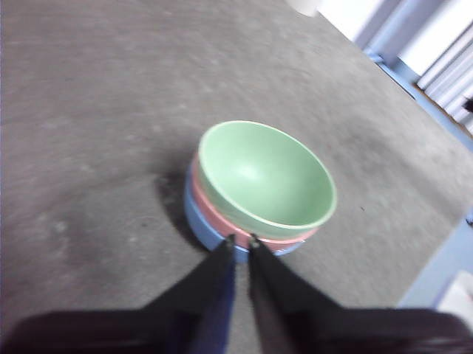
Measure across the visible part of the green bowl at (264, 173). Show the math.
True size: about 14.2 cm
Opposite edges: (198, 148), (331, 214)
Apparent size = sqrt((331 - 198)^2 + (214 - 148)^2) = 148 px
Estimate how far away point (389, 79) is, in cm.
94.5
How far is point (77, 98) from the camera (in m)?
0.457
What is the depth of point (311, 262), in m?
0.438
